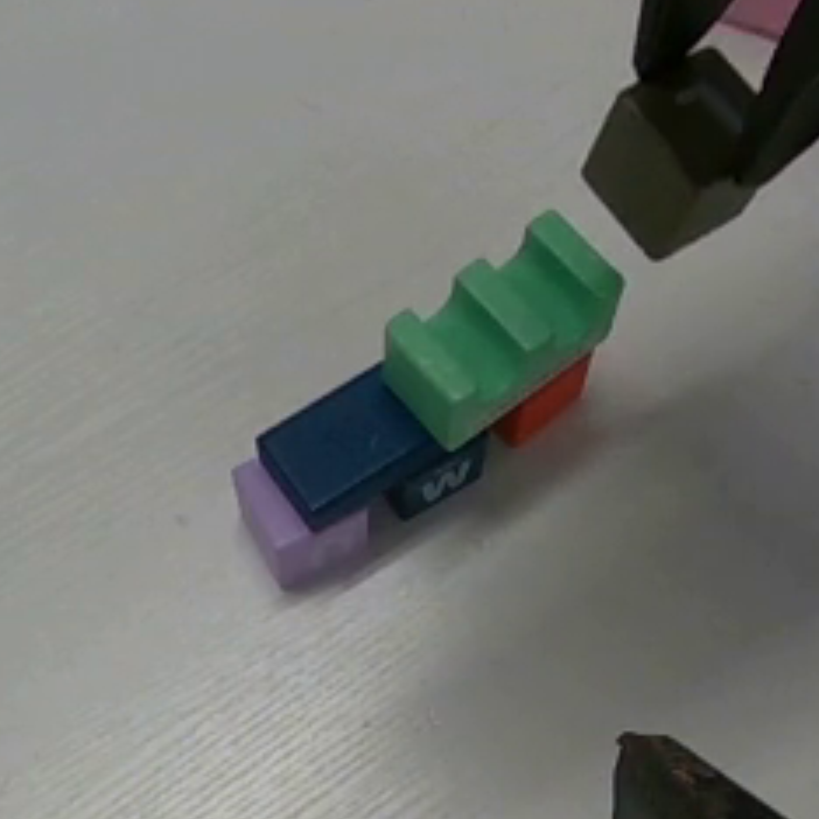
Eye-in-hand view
Q1. With x counting up from the image's left edge, would assigning the lilac block near (299, 551)'s x to the green block near (523, 316) by mistake give an x that is too large or too small?
A1. too small

Q2. Scanning the image left to right, which of the green block near (523, 316) or the dark blue brick near (351, 446) would the arm reach last?
A2. the green block

